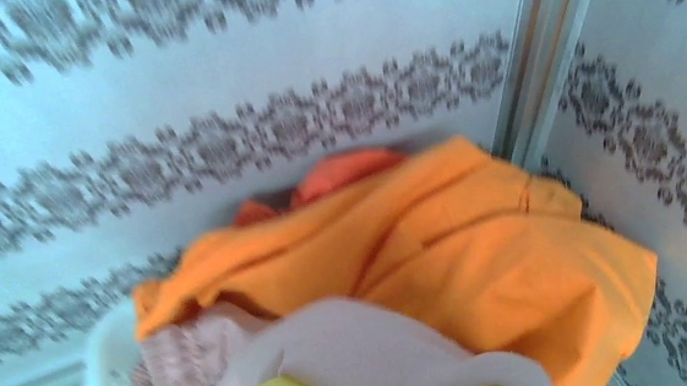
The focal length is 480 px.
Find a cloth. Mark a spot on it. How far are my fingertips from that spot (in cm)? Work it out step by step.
Where the fingertips would meet: at (368, 371), depth ~ 9.3 cm
Cloth: at (478, 248), depth ~ 33.7 cm
Forward = object depth - fingertip depth = 33.7 - 9.3 = 24.4 cm
Right of the fingertips ~ 7.8 cm
Down from the fingertips ~ 0.6 cm
Straight-line distance = sqrt(forward**2 + right**2 + down**2) = sqrt(24.4**2 + 7.8**2 + 0.6**2) = 25.6 cm
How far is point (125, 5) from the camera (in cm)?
27.7
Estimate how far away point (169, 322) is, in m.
0.352
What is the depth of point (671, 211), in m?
0.350
